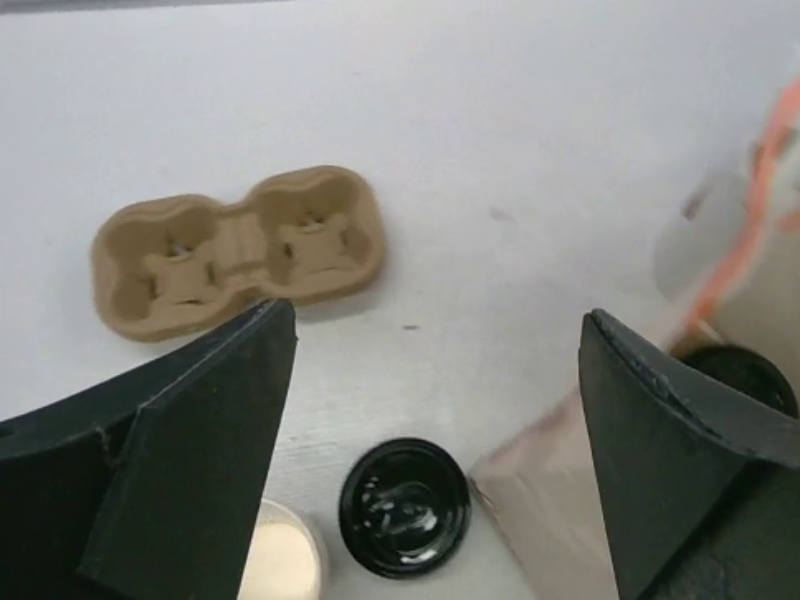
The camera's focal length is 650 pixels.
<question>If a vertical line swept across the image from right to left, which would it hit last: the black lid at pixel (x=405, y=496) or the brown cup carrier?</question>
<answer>the brown cup carrier</answer>
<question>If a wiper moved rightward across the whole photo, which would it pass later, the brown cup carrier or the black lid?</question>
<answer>the black lid</answer>
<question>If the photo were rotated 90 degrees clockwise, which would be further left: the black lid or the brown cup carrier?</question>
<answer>the black lid</answer>
